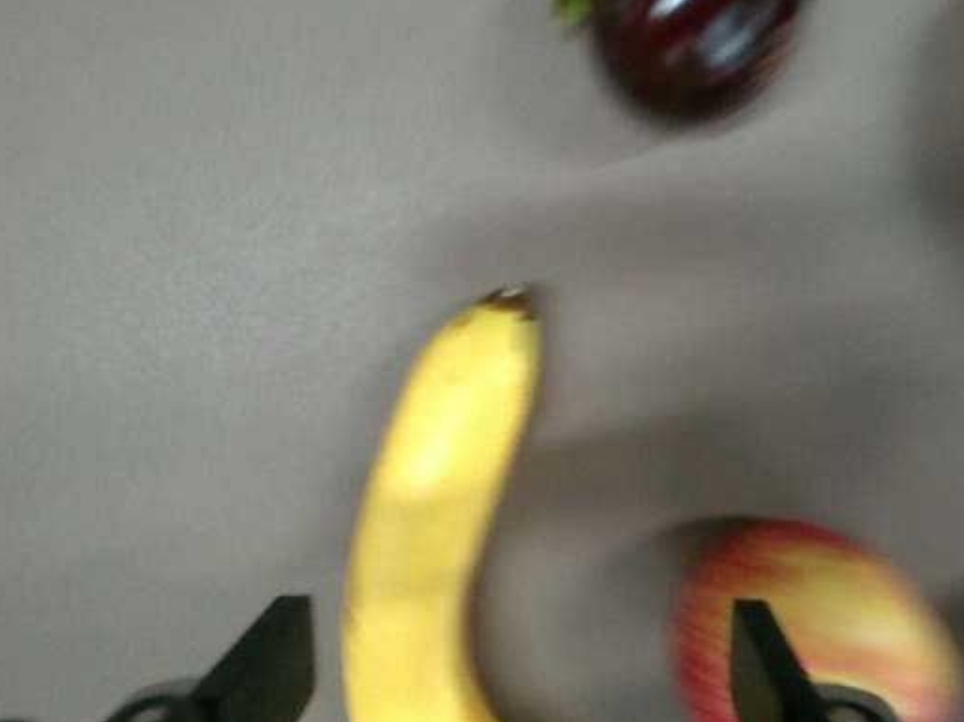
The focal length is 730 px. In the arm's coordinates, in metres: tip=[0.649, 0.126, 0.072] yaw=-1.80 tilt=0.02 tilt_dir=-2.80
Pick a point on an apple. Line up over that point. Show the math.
Apple: at (858, 627)
Where the gripper would land: (533, 523)
Gap right in the image ≈ 0.085 m
Gap up in the image ≈ -0.009 m
Image right, in the arm's axes = (cos(yaw), sin(yaw)) = (cos(-1.80), sin(-1.80)) = (-0.227, -0.974)
Image up, in the arm's axes = (-sin(yaw), cos(yaw)) = (0.974, -0.227)
Move = gap right × image right + gap up × image up = 0.085 × (-0.227, -0.974) + (-0.009) × (0.974, -0.227) = (-0.028, -0.081) m
Target = tip + move = (0.649, 0.126) + (-0.028, -0.081) = (0.621, 0.045) m
Length of the move = √((-0.028)² + (-0.081)²) = 0.086 m
Lined up before moving (within 0.02 m)? 0.086 ≥ 0.02, so no
